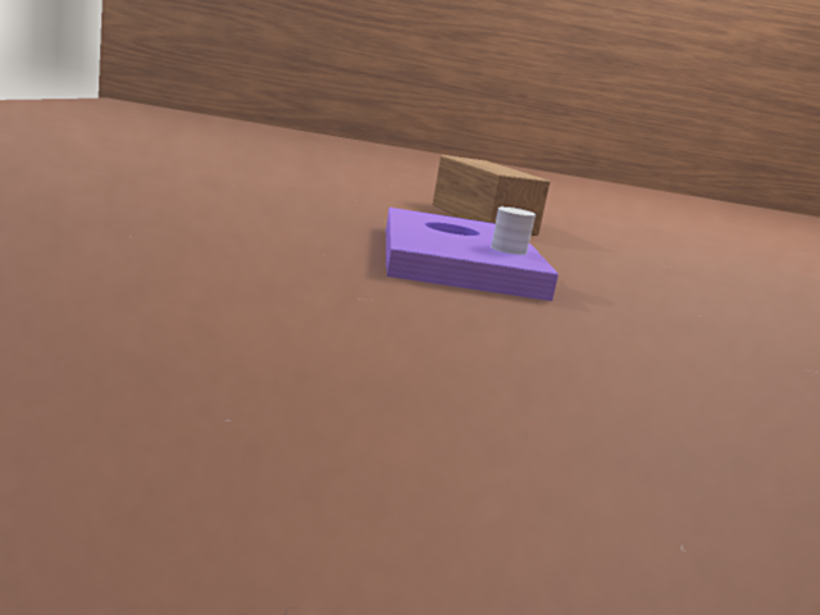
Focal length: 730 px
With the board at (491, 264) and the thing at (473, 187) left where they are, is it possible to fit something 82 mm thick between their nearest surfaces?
no

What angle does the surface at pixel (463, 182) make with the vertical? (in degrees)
0°

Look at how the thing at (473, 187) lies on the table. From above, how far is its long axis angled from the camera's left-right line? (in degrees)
67°

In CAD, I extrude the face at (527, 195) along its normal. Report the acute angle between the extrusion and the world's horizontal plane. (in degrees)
0°

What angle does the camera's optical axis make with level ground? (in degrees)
16°

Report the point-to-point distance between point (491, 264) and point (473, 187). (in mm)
205 mm

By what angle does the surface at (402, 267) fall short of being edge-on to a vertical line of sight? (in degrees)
0°

